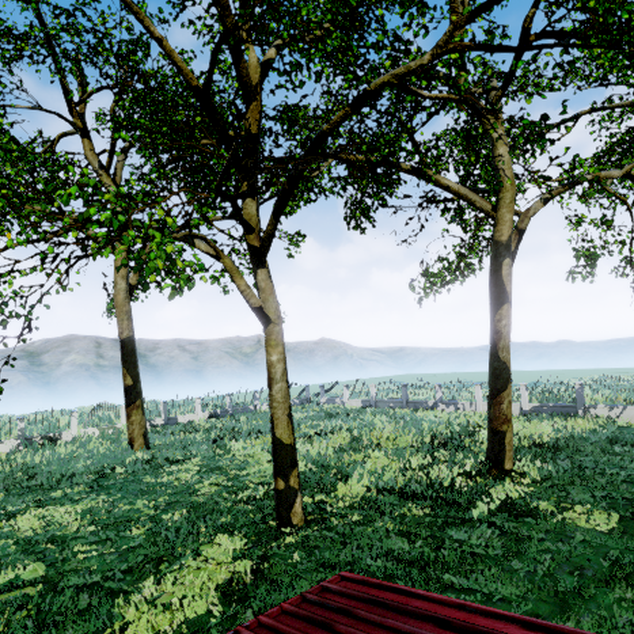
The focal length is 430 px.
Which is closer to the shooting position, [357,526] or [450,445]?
[357,526]

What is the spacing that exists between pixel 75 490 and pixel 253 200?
45.2 feet

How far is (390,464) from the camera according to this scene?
17332 millimetres

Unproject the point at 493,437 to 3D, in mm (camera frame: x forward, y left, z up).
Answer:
(15843, -6411, -4437)

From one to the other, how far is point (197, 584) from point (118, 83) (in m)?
24.1

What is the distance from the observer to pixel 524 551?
981 centimetres

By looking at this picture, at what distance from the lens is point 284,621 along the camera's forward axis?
7.75 ft

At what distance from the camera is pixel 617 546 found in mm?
9770

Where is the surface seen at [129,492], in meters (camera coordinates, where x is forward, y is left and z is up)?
(16.65, 7.38, -6.91)

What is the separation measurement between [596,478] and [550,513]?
4.10m

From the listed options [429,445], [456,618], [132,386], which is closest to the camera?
[456,618]

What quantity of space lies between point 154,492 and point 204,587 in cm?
843

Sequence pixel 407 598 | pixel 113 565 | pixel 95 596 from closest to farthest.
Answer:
pixel 407 598
pixel 95 596
pixel 113 565

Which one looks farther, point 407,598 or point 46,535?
point 46,535

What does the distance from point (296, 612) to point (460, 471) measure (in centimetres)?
1520

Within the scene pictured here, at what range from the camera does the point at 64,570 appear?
10035 mm

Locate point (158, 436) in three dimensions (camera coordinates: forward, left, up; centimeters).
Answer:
(2808, 1049, -792)

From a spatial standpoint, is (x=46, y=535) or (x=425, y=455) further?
(x=425, y=455)

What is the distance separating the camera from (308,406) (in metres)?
41.8

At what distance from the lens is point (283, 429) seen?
41.1 feet

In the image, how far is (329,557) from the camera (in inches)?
395

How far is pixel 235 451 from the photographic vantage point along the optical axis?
23490 millimetres

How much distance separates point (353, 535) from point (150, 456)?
15053mm
